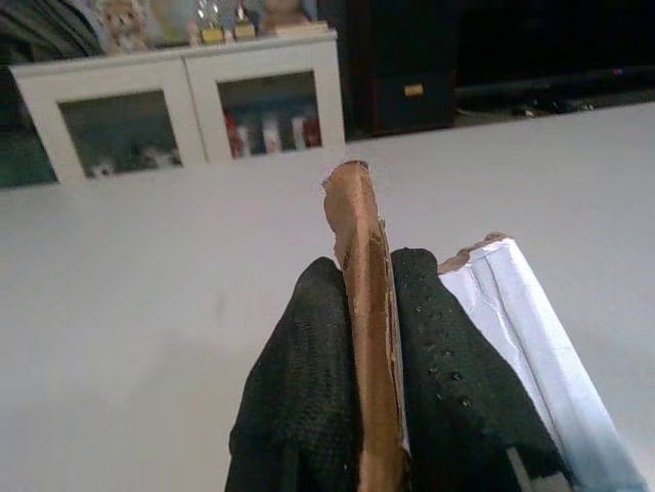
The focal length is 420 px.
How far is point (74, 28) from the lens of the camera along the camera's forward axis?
1120 mm

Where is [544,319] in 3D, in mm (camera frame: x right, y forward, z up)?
(46, 90, -16)

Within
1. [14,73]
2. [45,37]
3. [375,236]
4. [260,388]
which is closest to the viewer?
[260,388]

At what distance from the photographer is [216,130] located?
39.96 inches

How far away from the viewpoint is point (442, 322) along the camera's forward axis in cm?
6.8

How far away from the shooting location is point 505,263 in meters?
0.098

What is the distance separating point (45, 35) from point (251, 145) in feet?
2.061

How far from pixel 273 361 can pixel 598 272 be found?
0.934 feet

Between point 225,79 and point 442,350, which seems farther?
point 225,79

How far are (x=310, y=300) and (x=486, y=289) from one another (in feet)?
0.145

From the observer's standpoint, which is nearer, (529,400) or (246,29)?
(529,400)

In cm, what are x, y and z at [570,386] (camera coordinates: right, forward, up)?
(4.8, 8.4, -2.9)

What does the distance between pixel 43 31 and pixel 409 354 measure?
1.431 metres

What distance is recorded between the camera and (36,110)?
91.2 cm

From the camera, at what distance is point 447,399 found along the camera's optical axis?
0.188 feet

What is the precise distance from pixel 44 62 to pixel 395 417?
1467 millimetres

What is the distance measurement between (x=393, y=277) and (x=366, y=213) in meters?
0.014

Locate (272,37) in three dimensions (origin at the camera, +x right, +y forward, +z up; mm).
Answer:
(-142, 976, 492)

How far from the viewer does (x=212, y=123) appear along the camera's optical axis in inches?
39.61

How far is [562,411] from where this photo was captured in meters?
0.081

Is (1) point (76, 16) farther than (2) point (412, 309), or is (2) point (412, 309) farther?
(1) point (76, 16)

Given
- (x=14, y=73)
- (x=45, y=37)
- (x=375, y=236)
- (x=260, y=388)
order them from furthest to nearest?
1. (x=45, y=37)
2. (x=14, y=73)
3. (x=375, y=236)
4. (x=260, y=388)

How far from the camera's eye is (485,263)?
0.098m
